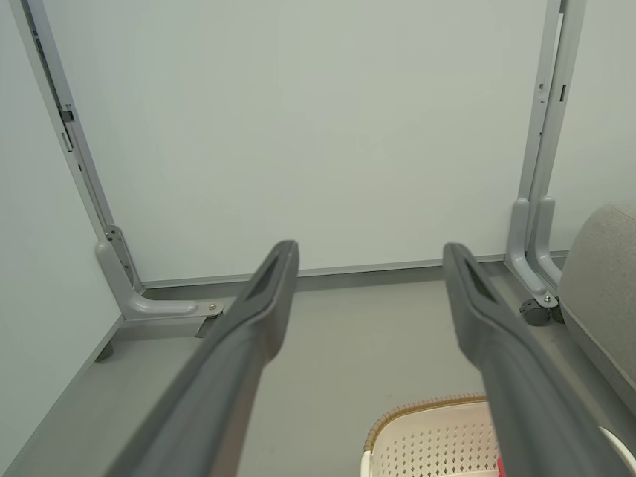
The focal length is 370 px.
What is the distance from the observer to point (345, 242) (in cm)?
89.8

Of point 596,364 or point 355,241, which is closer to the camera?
point 596,364

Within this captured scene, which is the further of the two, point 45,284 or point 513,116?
point 513,116

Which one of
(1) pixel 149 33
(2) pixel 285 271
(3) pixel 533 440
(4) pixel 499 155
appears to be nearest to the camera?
(3) pixel 533 440

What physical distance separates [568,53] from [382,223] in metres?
0.540

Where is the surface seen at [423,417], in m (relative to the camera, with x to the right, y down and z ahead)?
(0.143, 0.242, 0.478)

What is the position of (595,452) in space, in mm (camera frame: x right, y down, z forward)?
(41, 32, 49)

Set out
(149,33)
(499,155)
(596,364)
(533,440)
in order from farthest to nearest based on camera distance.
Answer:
(499,155), (149,33), (596,364), (533,440)

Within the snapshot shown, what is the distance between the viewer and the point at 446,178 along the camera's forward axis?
2.682 ft

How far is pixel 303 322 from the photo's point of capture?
879 millimetres

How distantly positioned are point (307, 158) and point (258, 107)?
144 mm

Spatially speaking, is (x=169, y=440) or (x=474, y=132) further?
(x=474, y=132)

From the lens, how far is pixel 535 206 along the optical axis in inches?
33.07

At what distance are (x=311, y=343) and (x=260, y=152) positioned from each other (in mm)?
432

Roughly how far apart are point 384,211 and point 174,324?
0.546 metres

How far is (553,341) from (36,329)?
0.956m

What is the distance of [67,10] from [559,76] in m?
0.970

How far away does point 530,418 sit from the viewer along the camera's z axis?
5.7cm

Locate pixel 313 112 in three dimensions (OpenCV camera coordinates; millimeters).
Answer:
(-7, -263, 757)

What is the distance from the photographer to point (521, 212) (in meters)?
0.835

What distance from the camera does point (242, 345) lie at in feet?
0.246

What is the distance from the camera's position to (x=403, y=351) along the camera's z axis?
0.763 m

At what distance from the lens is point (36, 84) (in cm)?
62.3
